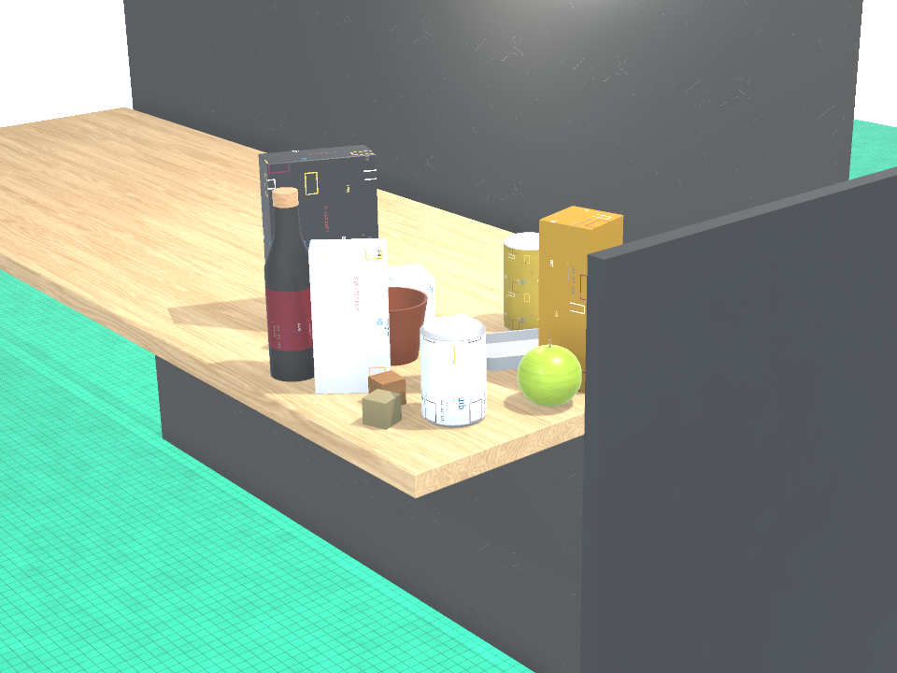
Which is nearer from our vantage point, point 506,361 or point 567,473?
point 506,361

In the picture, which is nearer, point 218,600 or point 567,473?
point 567,473

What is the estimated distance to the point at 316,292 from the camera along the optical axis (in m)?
1.769

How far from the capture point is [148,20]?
3.224m

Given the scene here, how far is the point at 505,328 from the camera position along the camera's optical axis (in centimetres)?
201.4

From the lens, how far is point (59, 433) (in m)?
3.692

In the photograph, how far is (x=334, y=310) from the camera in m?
1.777

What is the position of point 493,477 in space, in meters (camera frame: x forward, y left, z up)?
(2.654, -0.079, -0.244)

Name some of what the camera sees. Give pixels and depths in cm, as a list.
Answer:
- cube [381, 408]: 171.0 cm
- can [521, 281]: 196.1 cm

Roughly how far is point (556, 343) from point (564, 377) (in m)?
0.084

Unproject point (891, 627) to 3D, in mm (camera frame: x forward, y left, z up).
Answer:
(1769, -513, -337)

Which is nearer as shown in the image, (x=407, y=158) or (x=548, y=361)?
(x=548, y=361)

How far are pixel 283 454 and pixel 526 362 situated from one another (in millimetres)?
1545

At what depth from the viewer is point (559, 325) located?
1.798 m

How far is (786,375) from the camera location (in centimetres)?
150.2

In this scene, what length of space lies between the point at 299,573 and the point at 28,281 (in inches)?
38.65

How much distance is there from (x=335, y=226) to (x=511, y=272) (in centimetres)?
23.6

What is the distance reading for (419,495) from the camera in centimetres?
162.2
